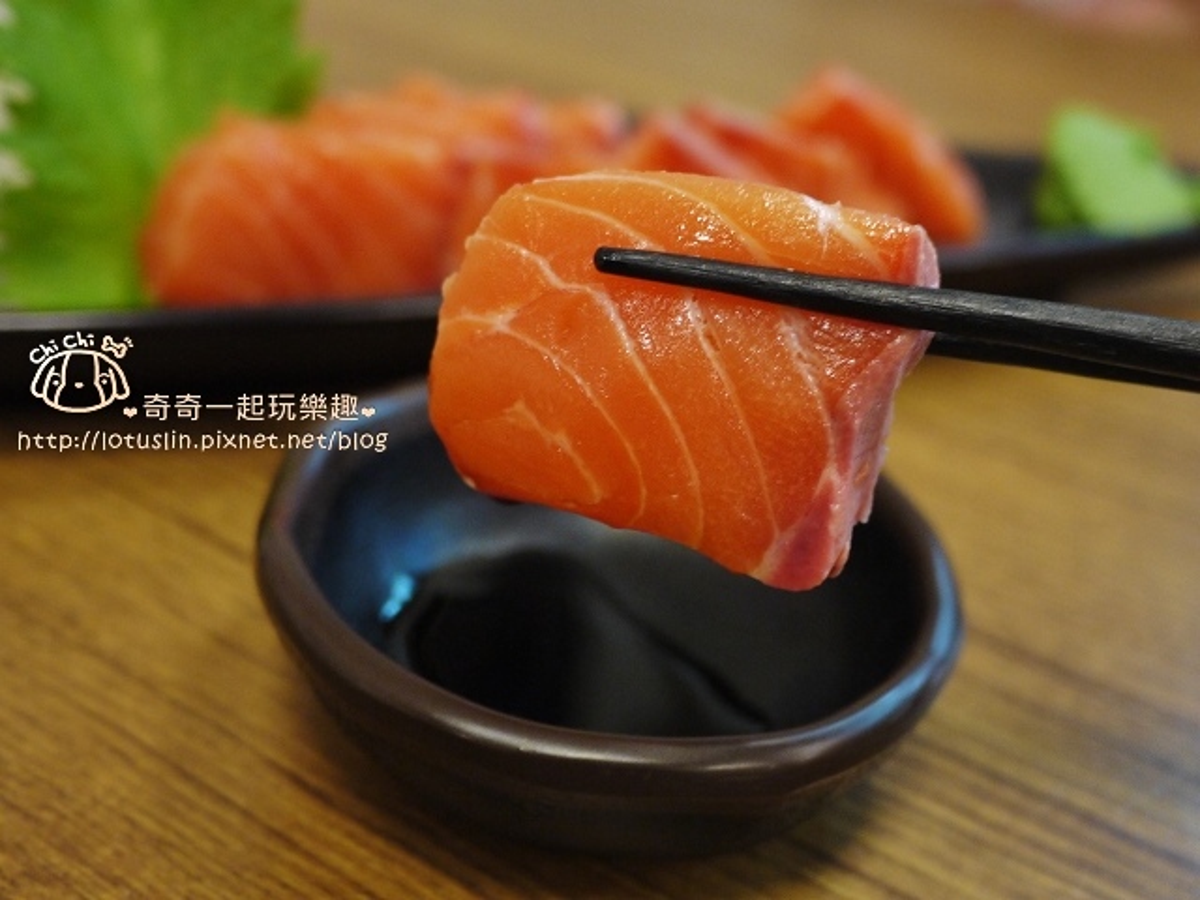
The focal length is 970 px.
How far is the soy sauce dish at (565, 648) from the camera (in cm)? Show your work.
Endpoints: (256, 535), (952, 670)
Physical span ~ 10.9 cm
Span in pixels = sqrt((952 - 256)**2 + (670 - 535)**2) = 709 px
Distance from the camera = focal length * physical span / span in pixels = 970 * 10.9 / 709 = 14.9 cm
